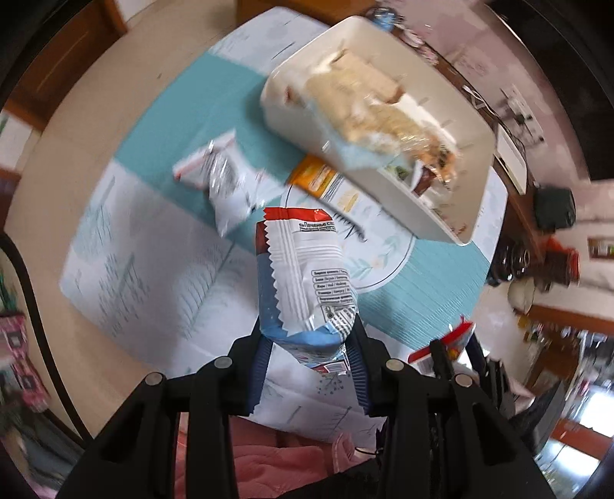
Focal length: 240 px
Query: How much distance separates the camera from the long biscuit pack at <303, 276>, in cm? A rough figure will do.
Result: 9 centimeters
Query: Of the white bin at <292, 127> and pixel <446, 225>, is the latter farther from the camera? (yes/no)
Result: Yes
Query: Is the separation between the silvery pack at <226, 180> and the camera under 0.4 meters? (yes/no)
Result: Yes
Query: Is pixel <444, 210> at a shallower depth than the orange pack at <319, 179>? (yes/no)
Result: No
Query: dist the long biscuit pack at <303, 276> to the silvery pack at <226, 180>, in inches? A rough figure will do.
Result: 7 inches
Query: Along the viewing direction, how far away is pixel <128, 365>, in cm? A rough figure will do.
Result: 24 centimeters
